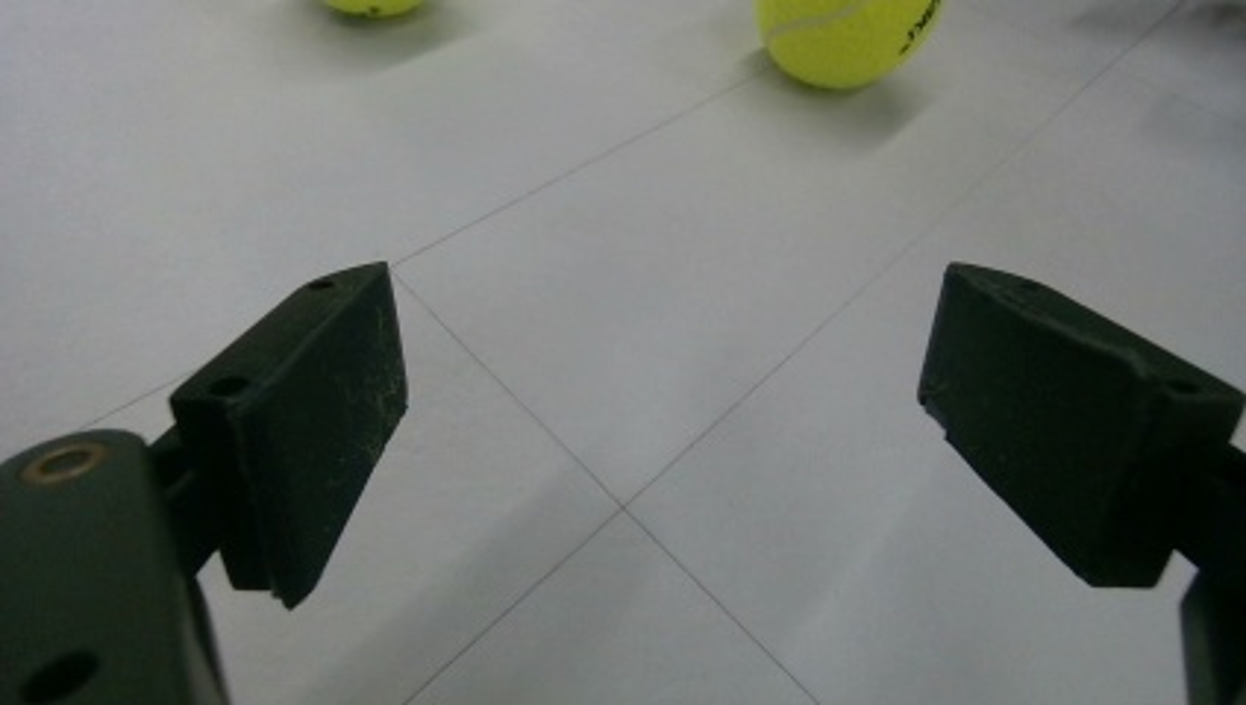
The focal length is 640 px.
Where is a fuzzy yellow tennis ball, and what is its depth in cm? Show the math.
Location: (836, 39)
Opposite edges: (765, 44), (921, 44)
Size in pixels = 921 − 765 = 156 px
Real size ≈ 5.3 cm
Depth = focal length × real size ÷ size in pixels = 640 × 5.3 ÷ 156 = 21.7 cm
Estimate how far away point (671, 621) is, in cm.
11.8
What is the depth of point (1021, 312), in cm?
8.0
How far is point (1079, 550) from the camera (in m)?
0.072
